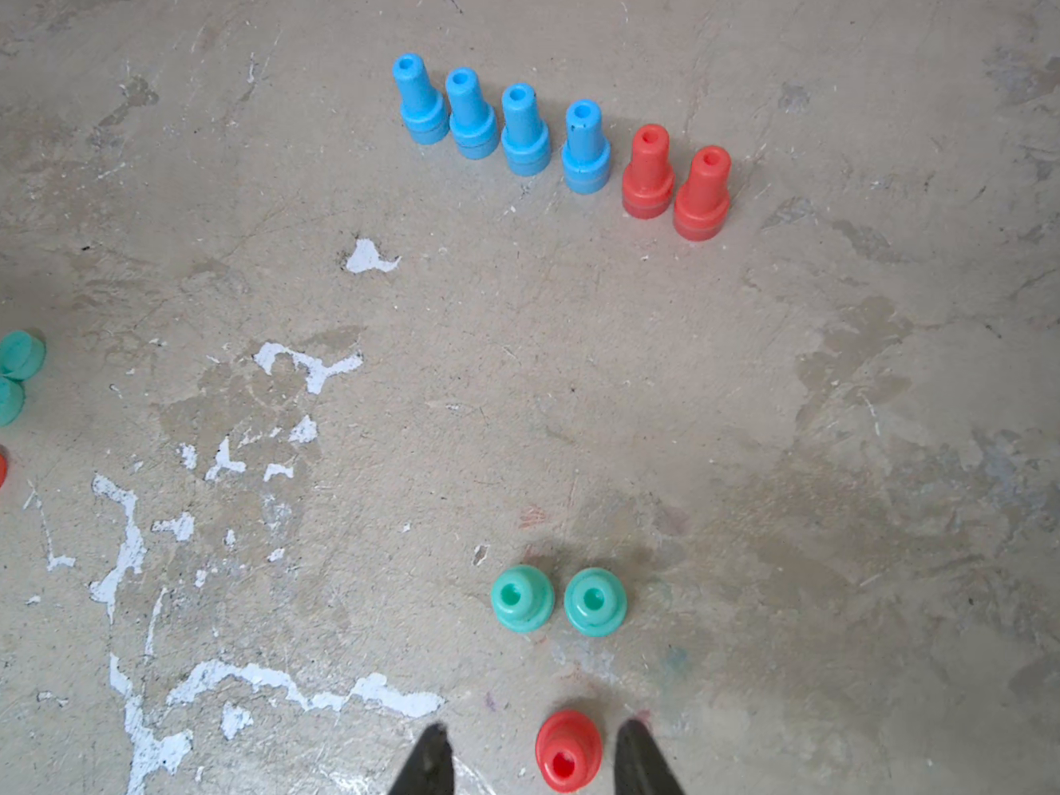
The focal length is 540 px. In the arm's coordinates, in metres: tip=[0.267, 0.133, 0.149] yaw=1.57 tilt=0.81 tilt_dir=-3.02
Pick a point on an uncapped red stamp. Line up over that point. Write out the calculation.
Uncapped red stamp: at (567, 753)
Where the gripper would land: (575, 695)
Gap right in the image: about -0.001 m
Gap up in the image: about -0.015 m
Image right, in the arm's axes = (cos(yaw), sin(yaw)) = (cos(1.57), sin(1.57)) = (0.001, 1.000)
Image up, in the arm's axes = (-sin(yaw), cos(yaw)) = (-1.000, 0.001)
Move = gap right * image right + gap up * image up = -0.001 * (0.001, 1.000) + (-0.015) * (-1.000, 0.001) = (0.015, -0.001) m
Target = tip + move = (0.267, 0.133) + (0.015, -0.001) = (0.282, 0.132) m
Length of the move = sqrt(0.015^2 + (-0.001)^2) = 0.015 m
Lined up to begin with (within 0.02 m)? 0.015 < 0.02, so yes
